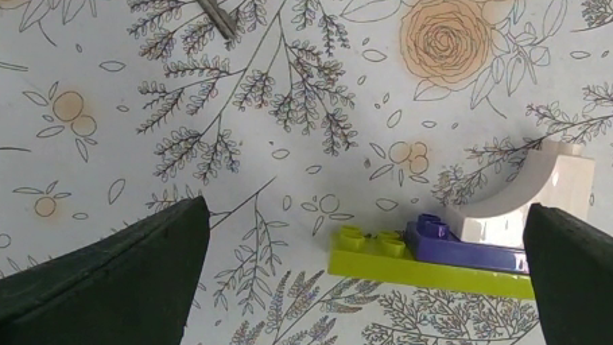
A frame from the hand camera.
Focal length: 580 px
gap fingertips the wedge block at pixel (503, 221) = 3.4 inches
